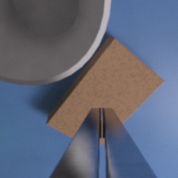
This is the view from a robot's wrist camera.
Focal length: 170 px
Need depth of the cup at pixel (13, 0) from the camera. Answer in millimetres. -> about 152 mm
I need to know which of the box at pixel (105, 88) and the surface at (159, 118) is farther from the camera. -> the surface at (159, 118)
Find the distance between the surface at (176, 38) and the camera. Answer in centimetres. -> about 17.4 cm
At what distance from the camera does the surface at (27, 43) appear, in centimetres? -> about 14.0 cm
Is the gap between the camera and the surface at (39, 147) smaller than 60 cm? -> yes
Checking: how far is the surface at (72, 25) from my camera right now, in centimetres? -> about 16.2 cm
